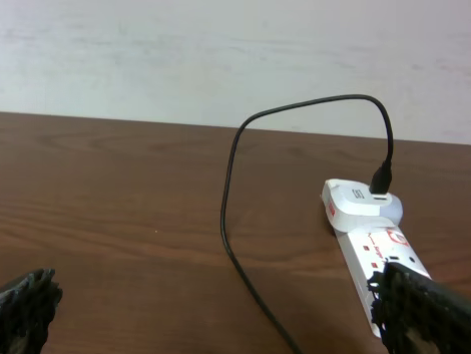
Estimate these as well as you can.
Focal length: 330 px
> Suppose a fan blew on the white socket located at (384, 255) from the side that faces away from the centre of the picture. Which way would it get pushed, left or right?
left
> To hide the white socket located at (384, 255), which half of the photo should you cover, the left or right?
right
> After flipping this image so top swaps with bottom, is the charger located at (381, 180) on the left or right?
right
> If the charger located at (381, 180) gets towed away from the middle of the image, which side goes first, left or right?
right
